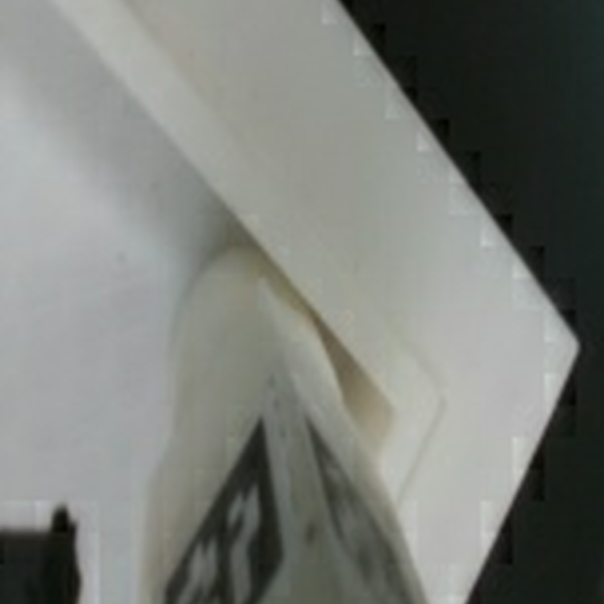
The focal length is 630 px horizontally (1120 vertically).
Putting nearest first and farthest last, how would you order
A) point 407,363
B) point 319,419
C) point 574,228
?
1. point 319,419
2. point 407,363
3. point 574,228

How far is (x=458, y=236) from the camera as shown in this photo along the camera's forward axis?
117 mm

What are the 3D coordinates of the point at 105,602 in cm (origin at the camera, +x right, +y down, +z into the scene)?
(-4.5, 3.8, 14.5)

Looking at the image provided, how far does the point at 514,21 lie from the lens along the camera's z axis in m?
0.141

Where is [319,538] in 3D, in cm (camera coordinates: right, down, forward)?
(0.2, 1.5, 7.0)

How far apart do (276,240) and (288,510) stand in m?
0.039

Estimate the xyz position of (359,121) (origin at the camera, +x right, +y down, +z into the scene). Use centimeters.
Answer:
(1.0, -1.8, 11.0)

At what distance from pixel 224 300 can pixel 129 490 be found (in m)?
0.037

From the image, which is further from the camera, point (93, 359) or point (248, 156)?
point (93, 359)

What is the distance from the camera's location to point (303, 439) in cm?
8.2

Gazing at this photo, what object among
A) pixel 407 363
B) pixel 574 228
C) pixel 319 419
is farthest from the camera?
pixel 574 228

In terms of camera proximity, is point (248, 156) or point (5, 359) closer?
point (248, 156)

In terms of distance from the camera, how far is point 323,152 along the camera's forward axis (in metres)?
0.109

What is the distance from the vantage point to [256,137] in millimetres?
106

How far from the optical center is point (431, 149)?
113 millimetres

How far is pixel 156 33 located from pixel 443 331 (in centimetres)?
6.1

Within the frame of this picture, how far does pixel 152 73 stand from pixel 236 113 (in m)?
0.014

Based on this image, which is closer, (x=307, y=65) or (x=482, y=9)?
(x=307, y=65)

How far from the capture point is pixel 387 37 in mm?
135

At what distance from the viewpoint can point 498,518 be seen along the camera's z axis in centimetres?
13.0

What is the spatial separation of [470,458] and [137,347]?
71 millimetres

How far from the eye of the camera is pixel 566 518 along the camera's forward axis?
0.558 feet
